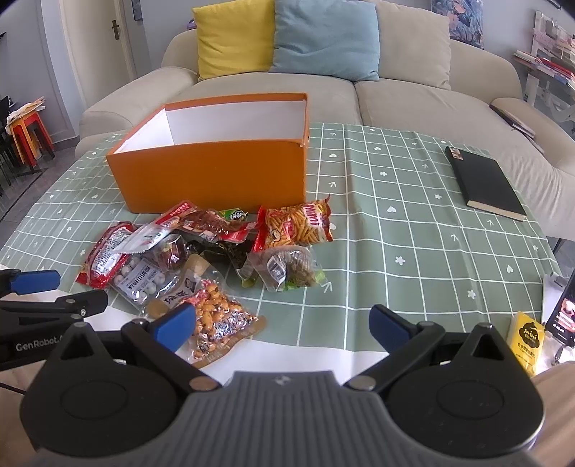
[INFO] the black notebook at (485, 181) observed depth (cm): 41
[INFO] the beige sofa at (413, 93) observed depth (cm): 76
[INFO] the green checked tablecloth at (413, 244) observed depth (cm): 33
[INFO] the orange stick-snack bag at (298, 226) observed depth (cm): 31
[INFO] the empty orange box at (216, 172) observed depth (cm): 34
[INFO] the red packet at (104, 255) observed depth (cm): 30
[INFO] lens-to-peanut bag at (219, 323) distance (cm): 26
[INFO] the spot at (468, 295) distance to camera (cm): 27
